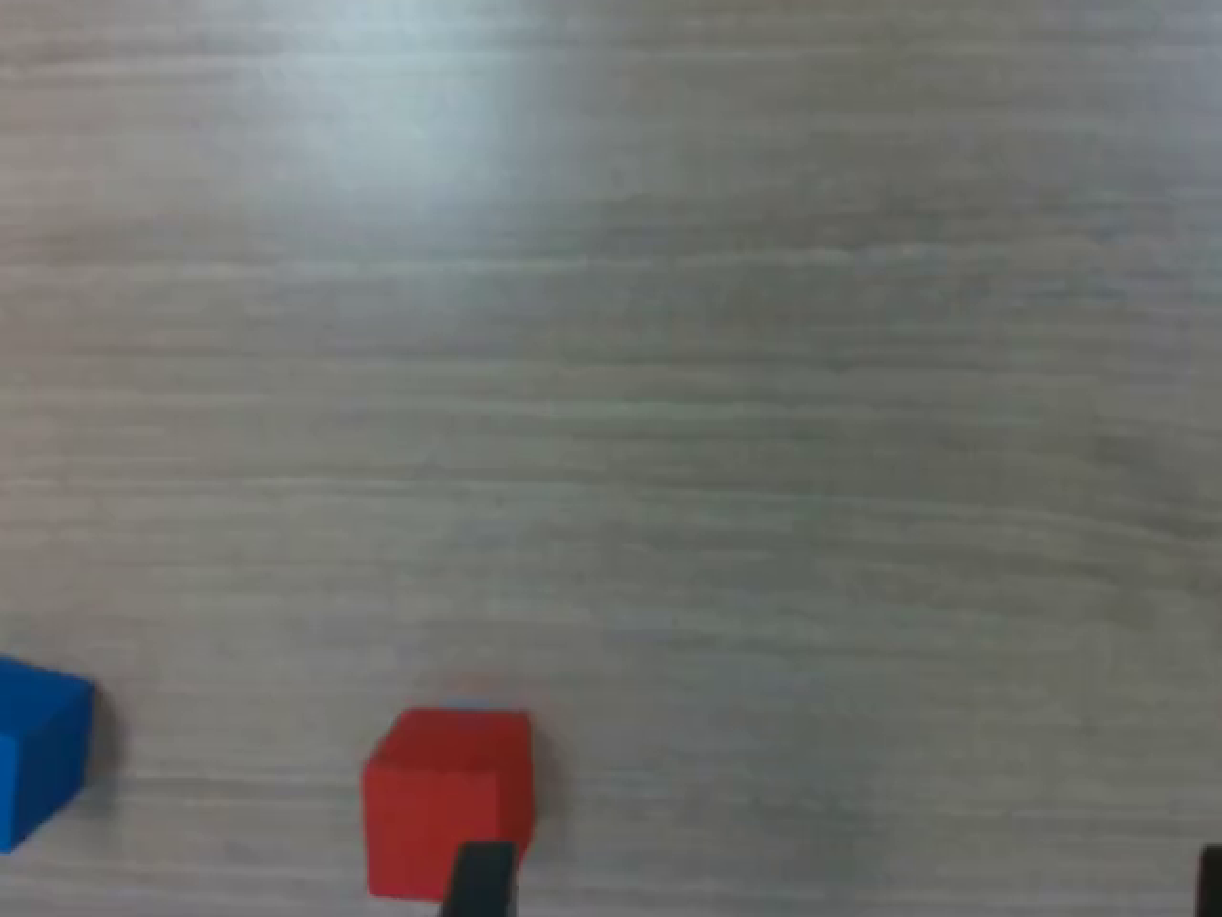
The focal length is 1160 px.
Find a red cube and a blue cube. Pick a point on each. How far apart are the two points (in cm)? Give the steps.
Red cube: at (449, 799), depth: about 20.7 cm
Blue cube: at (39, 751), depth: about 22.4 cm
Difference in the image plane: about 8.0 cm
Depth difference = 22.4 - 20.7 = 1.7 cm
Distance = sqrt(difference in the image plane^2 + depth difference^2) = sqrt(8.0^2 + 1.7^2) = 8.2 cm
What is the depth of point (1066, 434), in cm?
20.6
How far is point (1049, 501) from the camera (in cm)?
20.8
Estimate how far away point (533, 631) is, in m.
0.23
